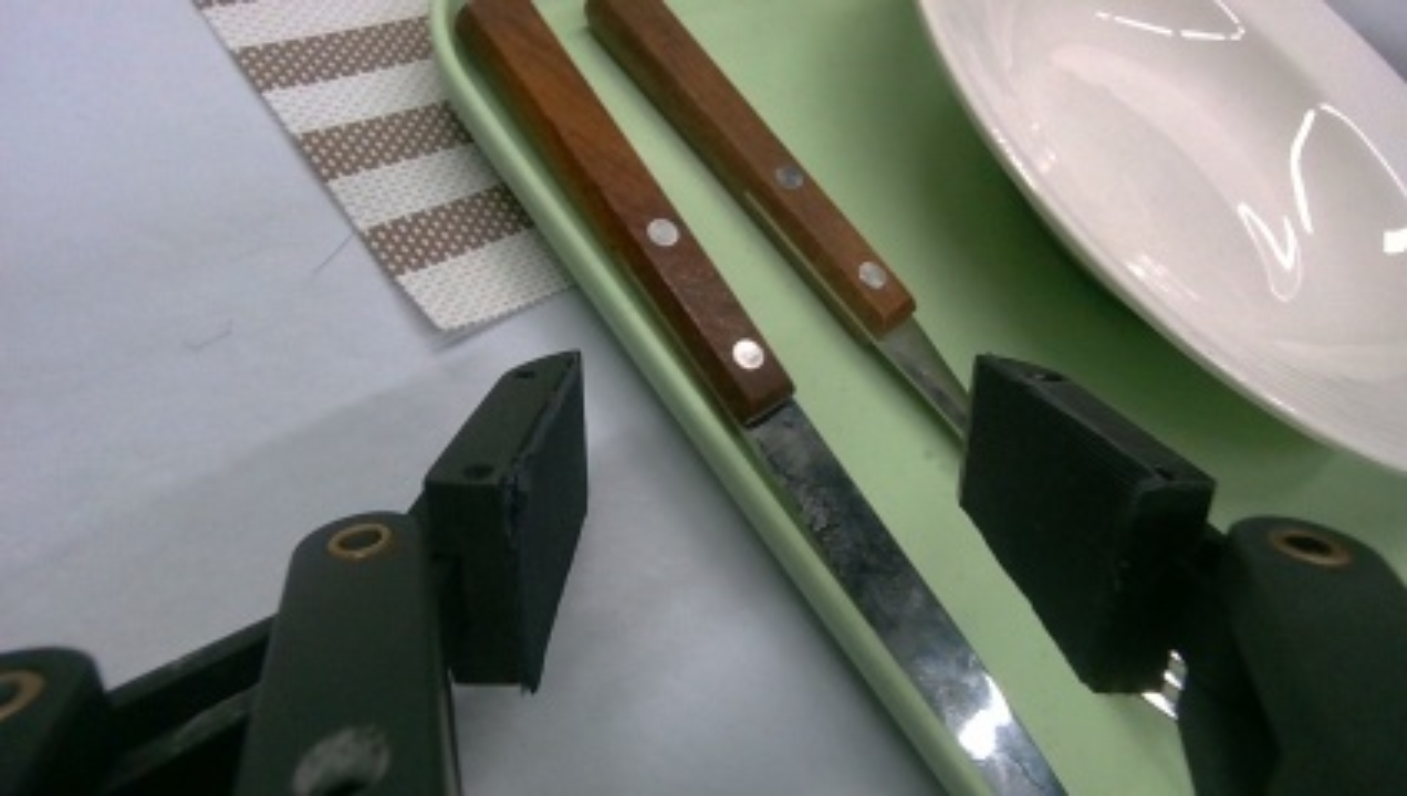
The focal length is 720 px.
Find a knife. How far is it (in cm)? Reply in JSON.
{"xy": [837, 505], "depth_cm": 12.8}
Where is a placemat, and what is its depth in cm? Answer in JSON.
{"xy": [333, 58], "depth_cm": 14.1}
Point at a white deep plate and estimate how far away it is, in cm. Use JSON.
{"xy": [1192, 121], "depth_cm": 23.4}
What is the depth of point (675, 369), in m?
0.123
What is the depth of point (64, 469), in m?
0.096
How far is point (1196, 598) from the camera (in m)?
0.069
